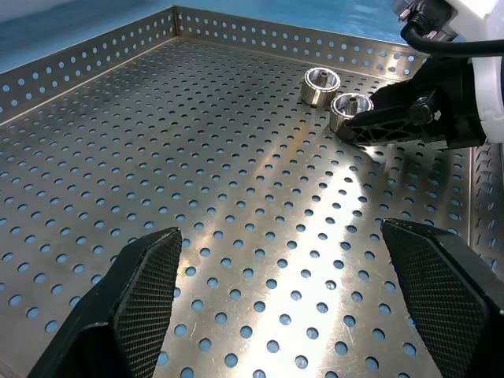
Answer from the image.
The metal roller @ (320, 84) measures 1.4 in across.
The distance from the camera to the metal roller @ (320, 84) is 13.7 in.
